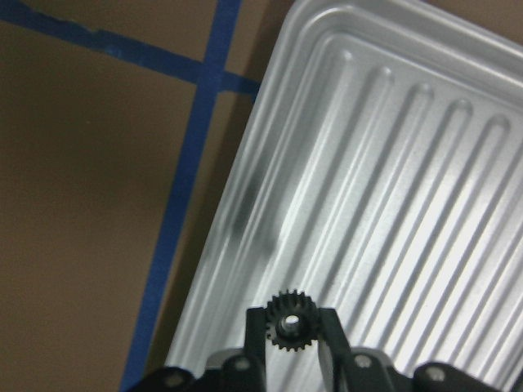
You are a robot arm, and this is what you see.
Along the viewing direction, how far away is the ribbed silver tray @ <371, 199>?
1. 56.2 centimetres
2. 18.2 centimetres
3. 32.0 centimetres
2

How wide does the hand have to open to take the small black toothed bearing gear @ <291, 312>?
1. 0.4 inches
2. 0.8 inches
2

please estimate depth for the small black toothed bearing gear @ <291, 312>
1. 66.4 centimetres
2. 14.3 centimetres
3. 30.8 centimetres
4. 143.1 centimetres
2

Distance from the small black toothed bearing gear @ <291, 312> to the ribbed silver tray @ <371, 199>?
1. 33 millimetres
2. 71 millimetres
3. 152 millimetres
2

